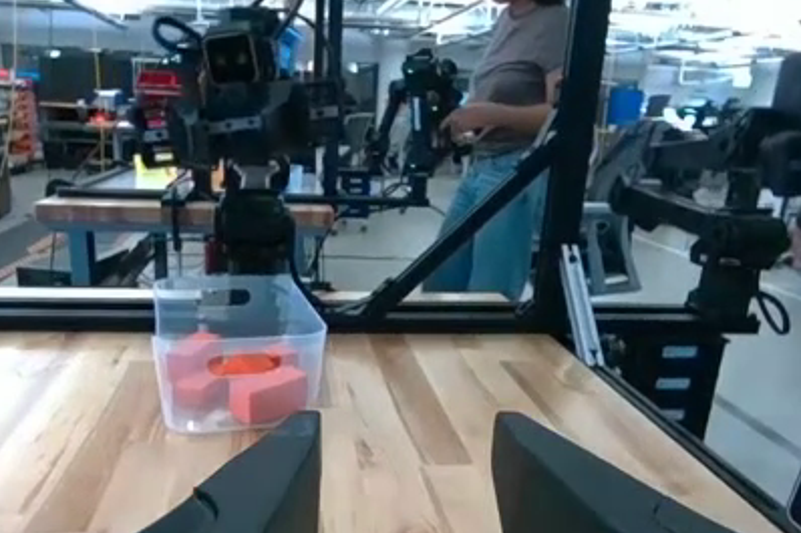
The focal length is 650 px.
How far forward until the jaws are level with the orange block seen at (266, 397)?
About 39.3 cm along the axis.
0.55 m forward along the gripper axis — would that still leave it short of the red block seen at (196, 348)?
no
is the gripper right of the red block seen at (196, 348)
yes
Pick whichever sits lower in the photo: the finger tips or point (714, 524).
Point (714, 524) is lower in the photo.
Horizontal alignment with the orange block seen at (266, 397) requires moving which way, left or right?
Left.
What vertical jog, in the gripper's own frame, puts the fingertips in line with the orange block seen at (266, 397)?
Shift 18.0 cm down.
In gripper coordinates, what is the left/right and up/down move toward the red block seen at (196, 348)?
Move 14.0 cm left and 13.4 cm down.
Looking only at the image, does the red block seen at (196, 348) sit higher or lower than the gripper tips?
In the image, the red block seen at (196, 348) appears higher than the gripper tips.
